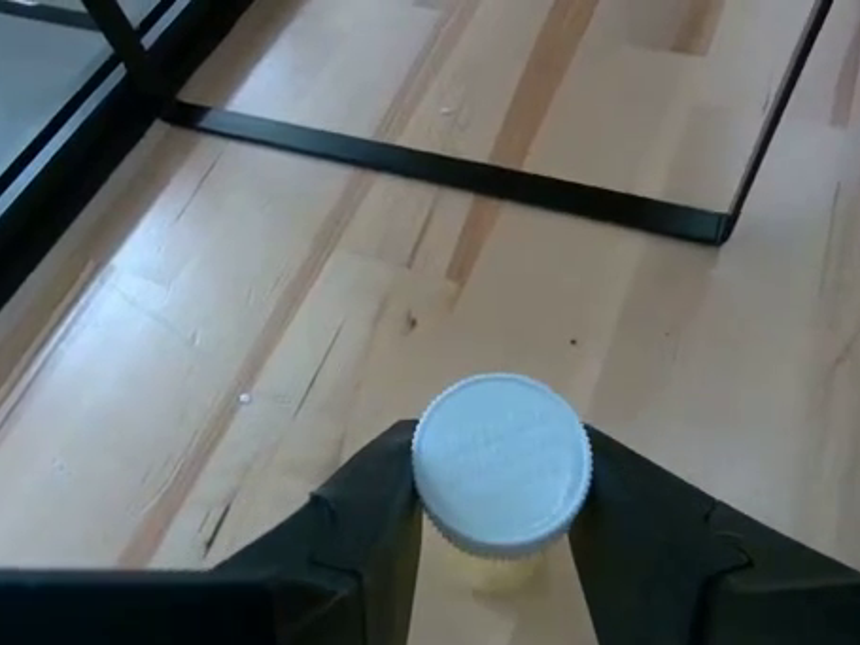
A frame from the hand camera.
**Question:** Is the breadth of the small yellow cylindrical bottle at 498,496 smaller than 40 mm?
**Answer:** Yes

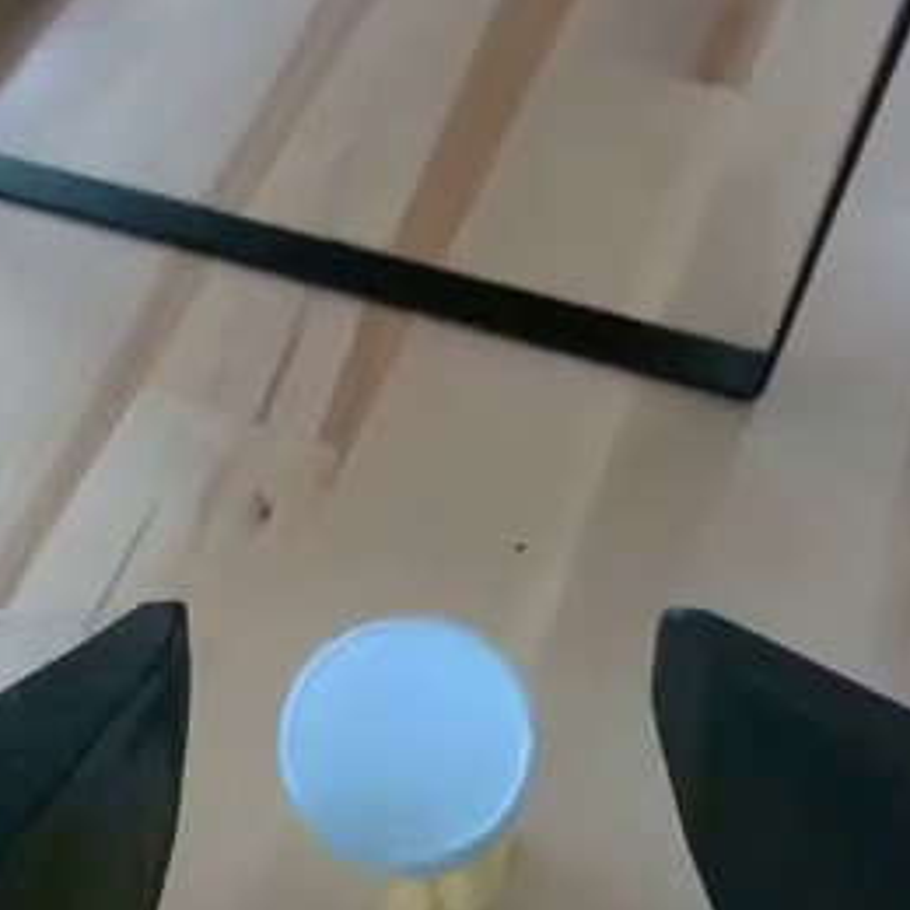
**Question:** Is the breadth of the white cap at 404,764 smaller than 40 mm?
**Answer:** Yes

